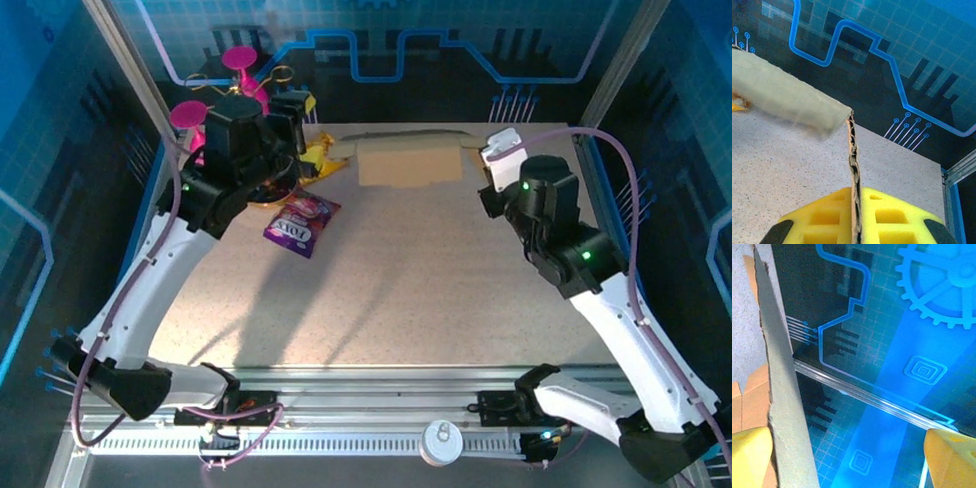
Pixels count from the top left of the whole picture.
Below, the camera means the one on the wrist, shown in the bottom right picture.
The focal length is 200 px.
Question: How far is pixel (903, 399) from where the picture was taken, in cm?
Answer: Roughly 82.5 centimetres.

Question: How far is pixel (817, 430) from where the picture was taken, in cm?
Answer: Roughly 80.0 centimetres.

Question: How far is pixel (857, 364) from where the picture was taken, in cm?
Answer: Roughly 78.2 centimetres.

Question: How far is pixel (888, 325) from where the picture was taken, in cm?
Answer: Roughly 58.2 centimetres.

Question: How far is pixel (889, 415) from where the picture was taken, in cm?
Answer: Roughly 86.7 centimetres.

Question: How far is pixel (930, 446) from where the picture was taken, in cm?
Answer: Roughly 9.0 centimetres.

